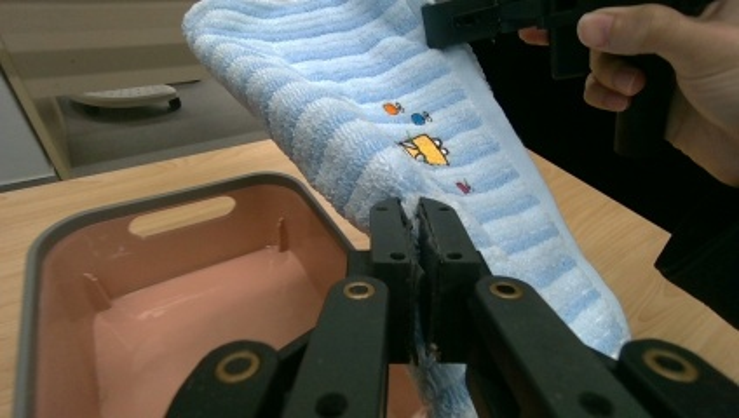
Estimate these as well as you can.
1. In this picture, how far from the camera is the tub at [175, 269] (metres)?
roughly 0.339 metres
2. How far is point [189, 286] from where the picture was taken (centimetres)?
roughly 33.8 centimetres
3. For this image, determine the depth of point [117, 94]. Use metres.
roughly 1.627 metres
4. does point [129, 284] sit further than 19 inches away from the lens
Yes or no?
no
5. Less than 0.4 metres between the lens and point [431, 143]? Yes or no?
yes
